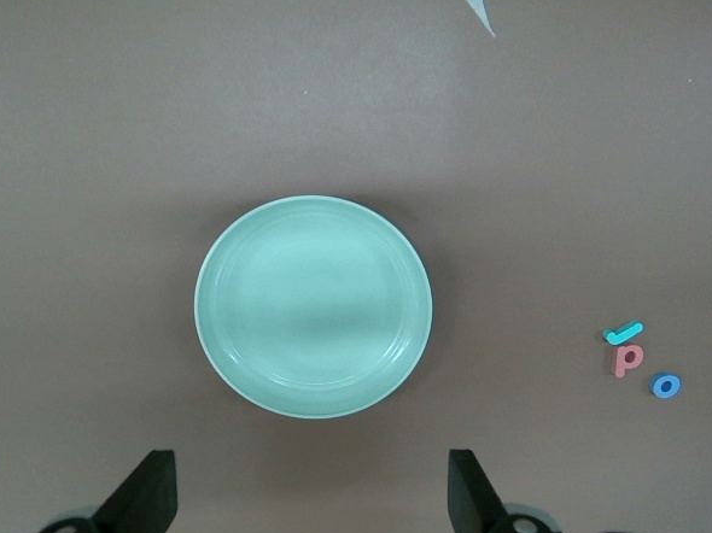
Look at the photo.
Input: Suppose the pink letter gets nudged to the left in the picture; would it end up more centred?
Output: yes
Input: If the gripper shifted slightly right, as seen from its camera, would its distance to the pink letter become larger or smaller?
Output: smaller
